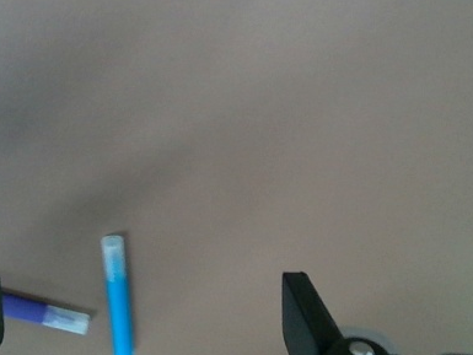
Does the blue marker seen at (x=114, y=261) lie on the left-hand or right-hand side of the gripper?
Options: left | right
left
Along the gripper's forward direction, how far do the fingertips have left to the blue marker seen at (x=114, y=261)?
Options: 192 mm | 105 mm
192 mm
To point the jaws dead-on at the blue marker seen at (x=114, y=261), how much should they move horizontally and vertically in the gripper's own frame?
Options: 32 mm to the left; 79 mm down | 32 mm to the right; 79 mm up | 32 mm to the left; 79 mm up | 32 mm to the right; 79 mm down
32 mm to the left; 79 mm down
